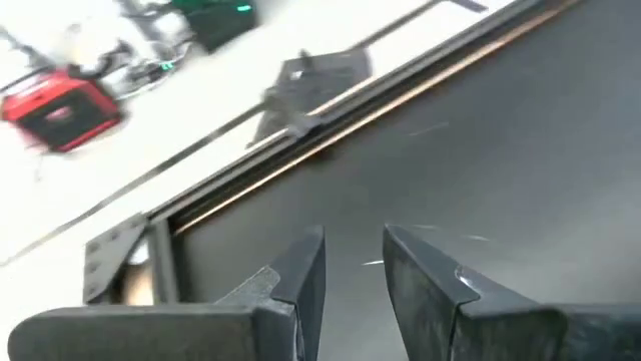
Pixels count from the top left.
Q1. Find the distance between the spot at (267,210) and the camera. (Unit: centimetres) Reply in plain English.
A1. The spot at (267,210) is at a depth of 28.4 cm.

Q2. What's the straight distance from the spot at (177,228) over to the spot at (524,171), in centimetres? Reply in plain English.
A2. The spot at (524,171) lies at a distance from the spot at (177,228) of about 29.5 cm.

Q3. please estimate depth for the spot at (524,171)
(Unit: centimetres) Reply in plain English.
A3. The distance between the lens and the spot at (524,171) is 23.4 cm.

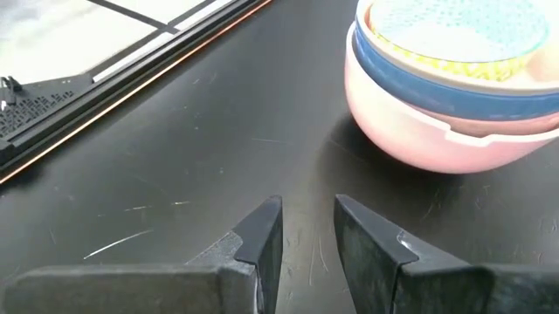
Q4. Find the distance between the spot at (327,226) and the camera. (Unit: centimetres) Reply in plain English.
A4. The spot at (327,226) is at a depth of 24.0 cm.

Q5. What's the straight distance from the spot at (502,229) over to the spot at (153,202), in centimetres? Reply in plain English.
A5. The spot at (153,202) lies at a distance from the spot at (502,229) of about 30.7 cm.

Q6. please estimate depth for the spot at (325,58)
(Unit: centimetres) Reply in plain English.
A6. The distance between the lens and the spot at (325,58) is 39.6 cm.

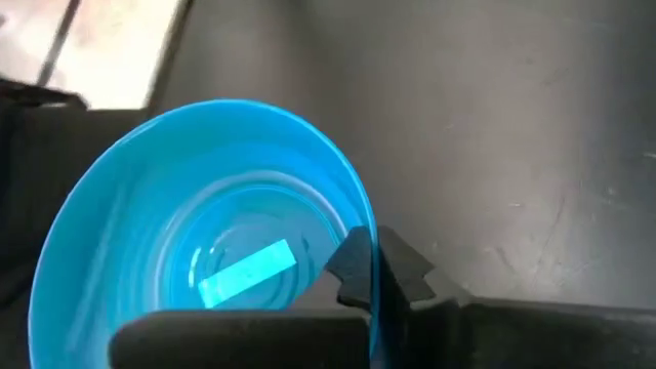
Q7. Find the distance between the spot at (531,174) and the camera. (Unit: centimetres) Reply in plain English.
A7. The spot at (531,174) is at a depth of 15.5 cm.

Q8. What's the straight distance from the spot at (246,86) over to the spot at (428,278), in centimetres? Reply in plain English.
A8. The spot at (428,278) lies at a distance from the spot at (246,86) of about 18.4 cm.

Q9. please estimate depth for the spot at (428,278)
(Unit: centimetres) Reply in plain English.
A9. The distance between the lens and the spot at (428,278) is 7.0 cm.

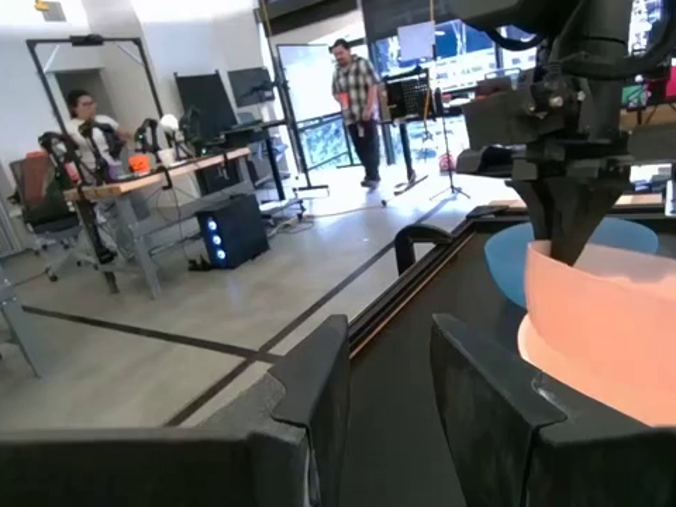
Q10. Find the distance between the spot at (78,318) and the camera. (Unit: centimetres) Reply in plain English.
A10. The spot at (78,318) is at a depth of 322.0 cm.

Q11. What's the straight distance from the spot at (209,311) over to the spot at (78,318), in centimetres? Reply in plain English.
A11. The spot at (78,318) lies at a distance from the spot at (209,311) of about 110.8 cm.

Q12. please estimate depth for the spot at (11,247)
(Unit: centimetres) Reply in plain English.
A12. The distance between the lens and the spot at (11,247) is 455.5 cm.

